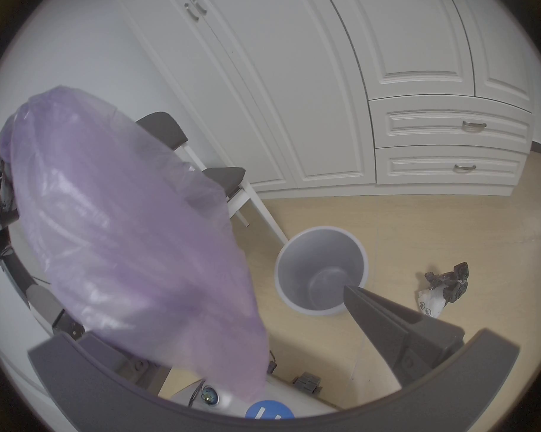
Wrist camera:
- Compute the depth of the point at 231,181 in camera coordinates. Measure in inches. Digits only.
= 15.9
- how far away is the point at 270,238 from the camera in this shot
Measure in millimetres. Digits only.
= 805
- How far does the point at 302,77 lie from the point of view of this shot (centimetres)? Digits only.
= 39.4
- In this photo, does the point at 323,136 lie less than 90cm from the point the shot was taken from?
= Yes.
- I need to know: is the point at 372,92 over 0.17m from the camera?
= Yes.
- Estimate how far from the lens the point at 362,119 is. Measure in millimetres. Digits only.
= 428
